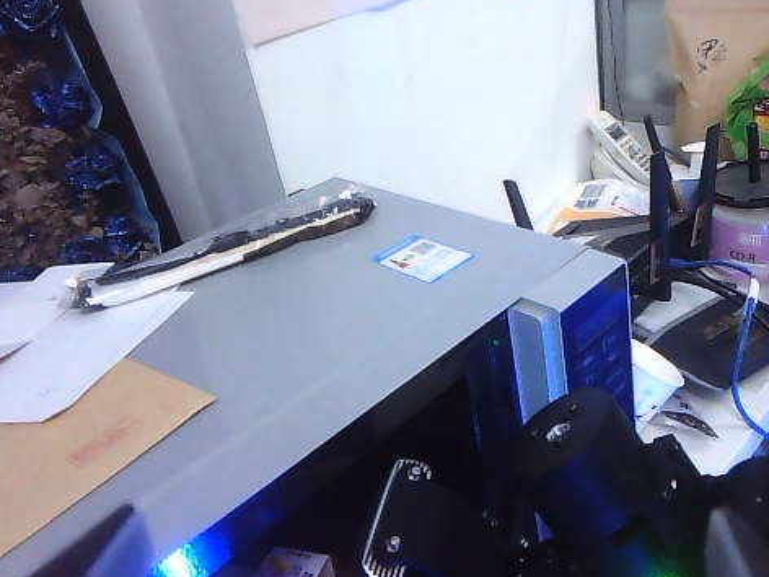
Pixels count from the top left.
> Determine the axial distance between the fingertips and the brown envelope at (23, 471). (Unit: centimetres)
Around 19.6 cm
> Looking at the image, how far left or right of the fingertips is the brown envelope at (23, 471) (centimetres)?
22.8 cm to the left
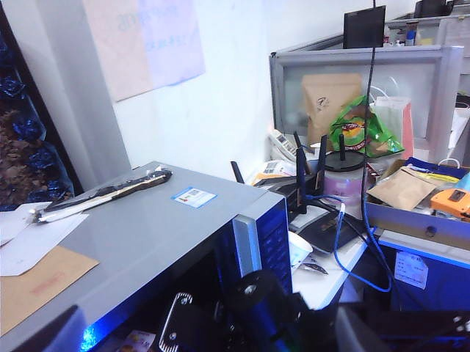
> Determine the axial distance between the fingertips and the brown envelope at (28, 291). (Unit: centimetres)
Around 19.4 cm
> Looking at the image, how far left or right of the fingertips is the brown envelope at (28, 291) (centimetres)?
22.7 cm to the left
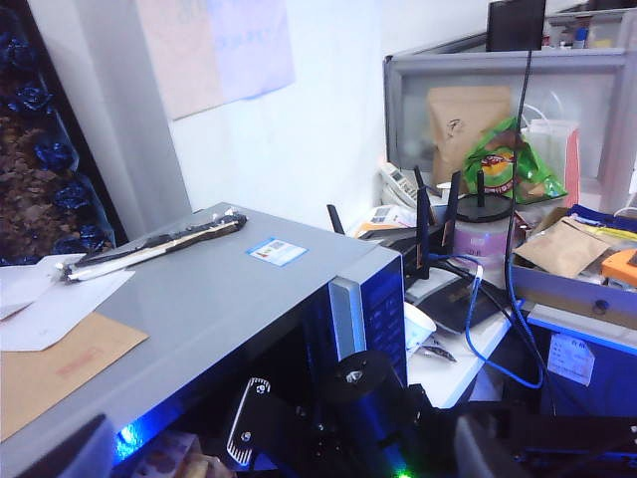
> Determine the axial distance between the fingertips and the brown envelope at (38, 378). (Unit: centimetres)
Around 20.0 cm
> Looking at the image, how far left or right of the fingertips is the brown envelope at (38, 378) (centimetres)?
22.7 cm to the left
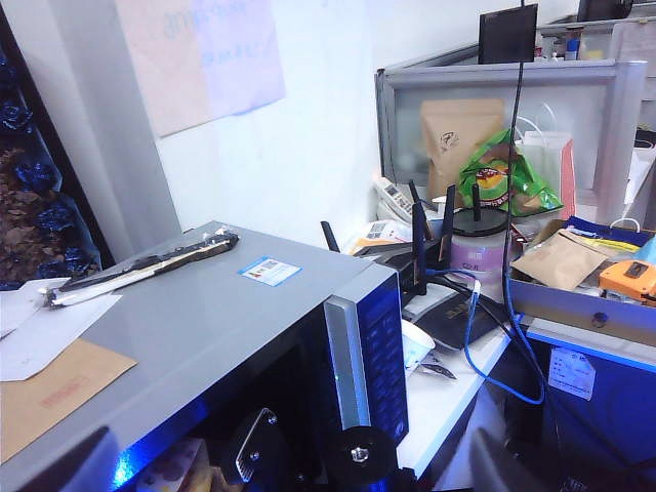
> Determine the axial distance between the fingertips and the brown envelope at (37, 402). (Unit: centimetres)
Around 19.5 cm
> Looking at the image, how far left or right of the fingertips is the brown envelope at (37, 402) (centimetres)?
22.8 cm to the left
